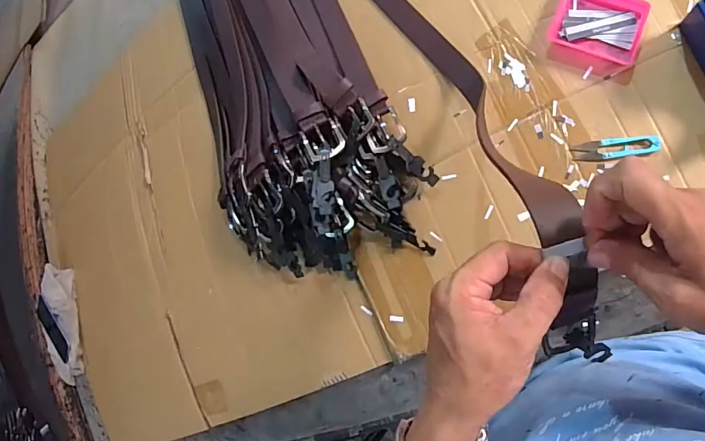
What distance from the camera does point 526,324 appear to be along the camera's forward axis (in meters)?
0.253

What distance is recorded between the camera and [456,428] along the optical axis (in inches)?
10.34

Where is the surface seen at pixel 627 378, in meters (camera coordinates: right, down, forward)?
(0.217, 0.135, 0.330)

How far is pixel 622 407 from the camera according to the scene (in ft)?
0.956

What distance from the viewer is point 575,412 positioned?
12.17 inches

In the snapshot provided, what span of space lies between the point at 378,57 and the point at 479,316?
446 millimetres

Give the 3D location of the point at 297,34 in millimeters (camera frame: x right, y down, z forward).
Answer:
(-92, -260, 655)

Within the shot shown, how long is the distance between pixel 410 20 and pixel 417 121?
14.4 cm

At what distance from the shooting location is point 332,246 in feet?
2.064

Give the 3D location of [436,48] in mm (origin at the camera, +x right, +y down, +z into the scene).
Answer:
(99, -219, 579)

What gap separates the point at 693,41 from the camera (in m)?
0.416

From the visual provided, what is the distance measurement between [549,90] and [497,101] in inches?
2.54

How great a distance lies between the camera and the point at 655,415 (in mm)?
271

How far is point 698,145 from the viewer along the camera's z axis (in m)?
0.426

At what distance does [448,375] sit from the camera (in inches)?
10.38
